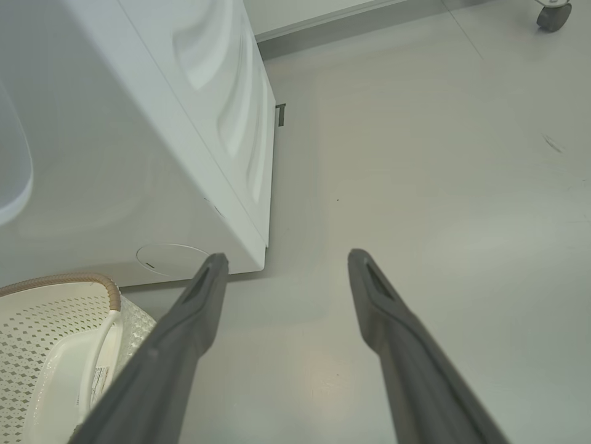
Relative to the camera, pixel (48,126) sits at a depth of 22.3 cm.
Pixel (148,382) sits 6.0 cm from the camera.
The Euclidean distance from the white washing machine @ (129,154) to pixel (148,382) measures 23.5 cm.
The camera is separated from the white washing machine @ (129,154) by 24.9 cm.
